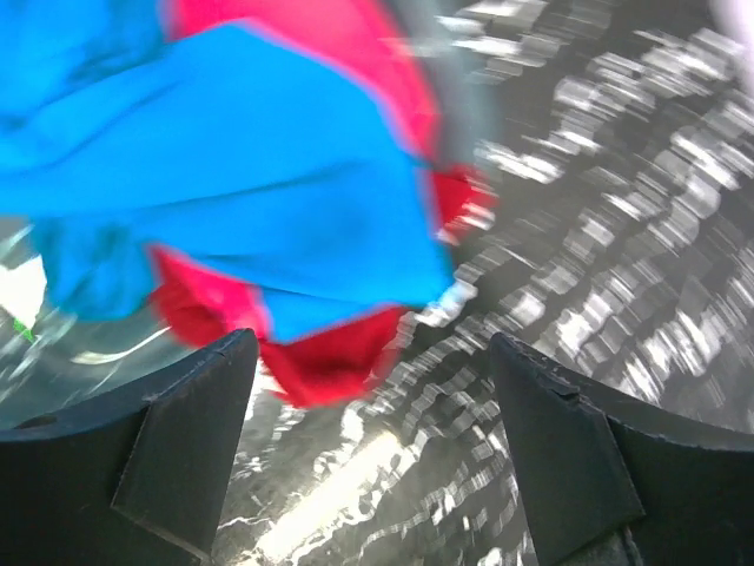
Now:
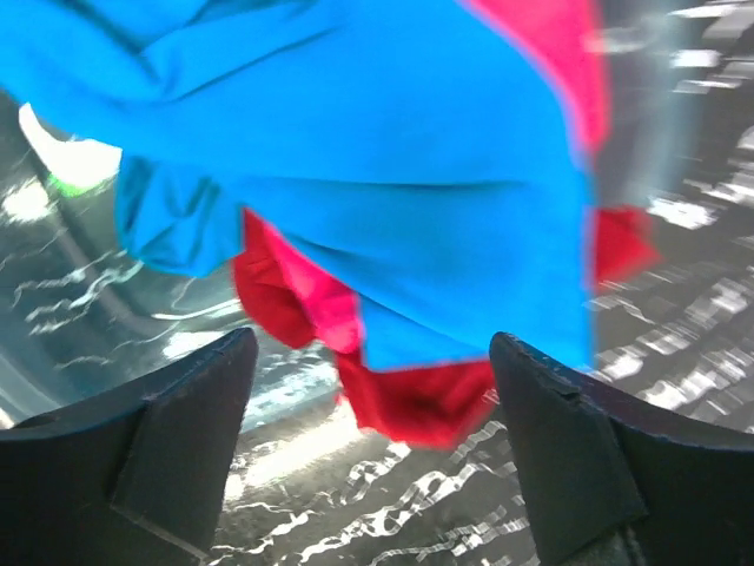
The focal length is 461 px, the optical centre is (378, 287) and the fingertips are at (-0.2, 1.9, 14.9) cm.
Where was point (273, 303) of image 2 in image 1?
[195, 321]
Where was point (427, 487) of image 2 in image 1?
[389, 464]
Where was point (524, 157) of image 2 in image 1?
[352, 142]
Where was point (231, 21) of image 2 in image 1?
[97, 86]
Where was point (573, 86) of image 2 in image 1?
[379, 83]
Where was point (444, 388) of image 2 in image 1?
[347, 345]
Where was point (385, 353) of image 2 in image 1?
[290, 327]
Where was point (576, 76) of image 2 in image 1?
[381, 75]
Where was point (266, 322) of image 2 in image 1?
[194, 338]
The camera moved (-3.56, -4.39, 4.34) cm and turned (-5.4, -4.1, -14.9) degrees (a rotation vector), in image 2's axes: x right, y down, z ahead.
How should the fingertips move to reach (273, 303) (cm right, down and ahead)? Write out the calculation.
In image 1: (195, 321)
Lens distortion: small
With the camera's turn undone = (195, 321) rotated by (5.4, 4.1, 14.9) degrees = (235, 235)
Shift in y = 235 − 303 = -68 px
Pixels from centre = 235 − 287 = -52 px
Depth = (focal length × move down − pixels from centre × move ahead) ÷ shift = (461 × (-4.39) − (-52) × 4.34) ÷ (-68) = (-2023.79 − (-225.68)) ÷ (-68) = -1798.11 ÷ (-68) = 26.4 cm
Right of the camera = (x − centre x) × depth ÷ focal length = (273 − 378) × 26.4 ÷ 461 = -6.0 cm
Down from the camera = (y − centre y) × depth ÷ focal length = (303 − 287) × 26.4 ÷ 461 = 0.9 cm
Offset = (right, down, depth) − fingertips = (-6.0, 0.9, 26.4) − (-0.2, 1.9, 14.9) = (-5.8, -1.0, 11.5) cm
Between the fingers? no
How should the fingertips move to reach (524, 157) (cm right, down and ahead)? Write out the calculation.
In image 1: (352, 142)
Lens distortion: small
With the camera's turn undone = (352, 142) rotated by (5.4, 4.1, 14.9) degrees = (430, 95)
Shift in x = 430 − 524 = -94 px
Pixels from centre = 430 − 378 = 52 px
Depth = (focal length × move right − pixels from centre × move ahead) ÷ shift = (461 × (-3.56) − 52 × 4.34) ÷ (-94) = (-1641.16 − 225.68) ÷ (-94) = -1866.84 ÷ (-94) = 19.9 cm
Right of the camera = (x − centre x) × depth ÷ focal length = (524 − 378) × 19.9 ÷ 461 = 6.3 cm
Down from the camera = (y − centre y) × depth ÷ focal length = (157 − 287) × 19.9 ÷ 461 = -5.6 cm
Offset = (right, down, depth) − fingertips = (6.3, -5.6, 19.9) − (-0.2, 1.9, 14.9) = (6.5, -7.5, 5.0) cm
Between the fingers? no
